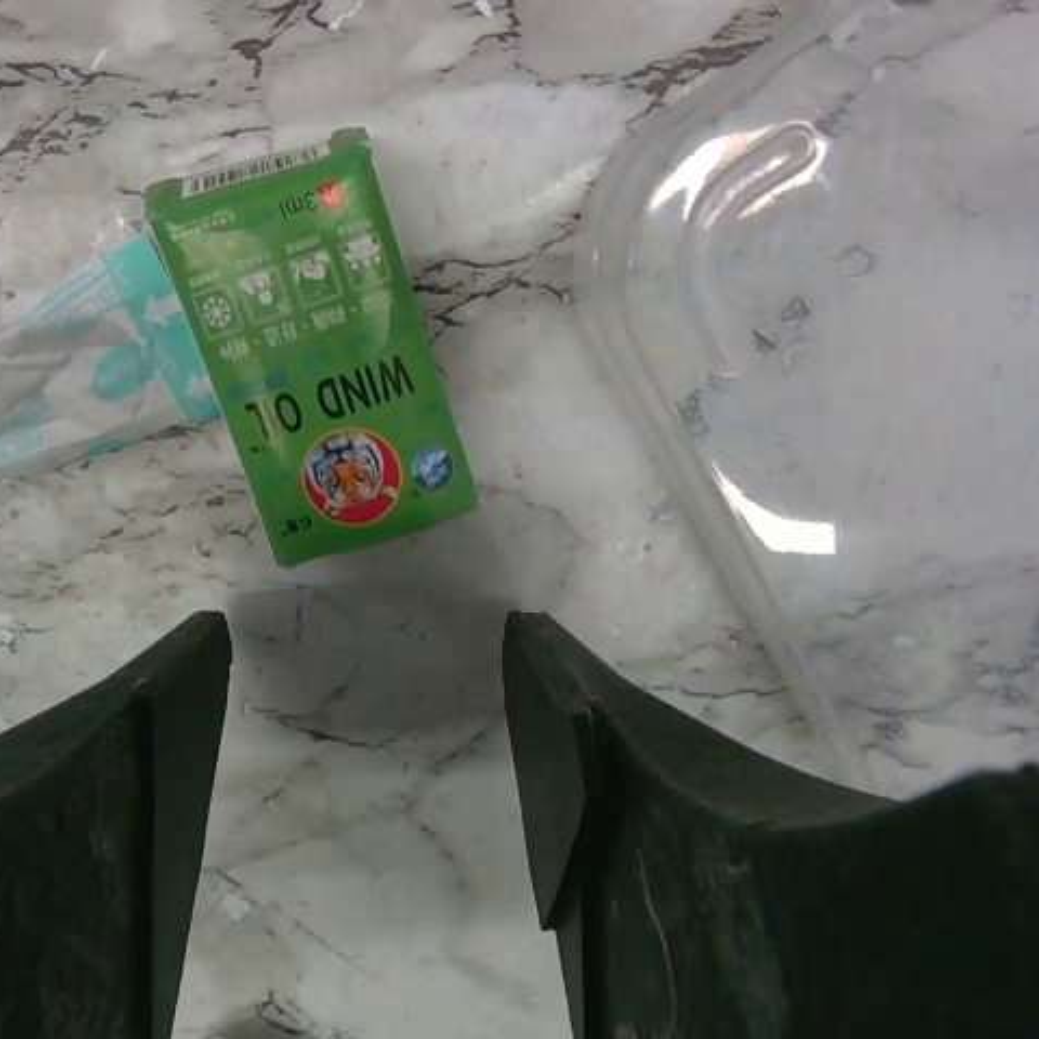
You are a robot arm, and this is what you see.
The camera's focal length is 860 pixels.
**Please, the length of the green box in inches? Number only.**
2

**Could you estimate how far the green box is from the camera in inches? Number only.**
5

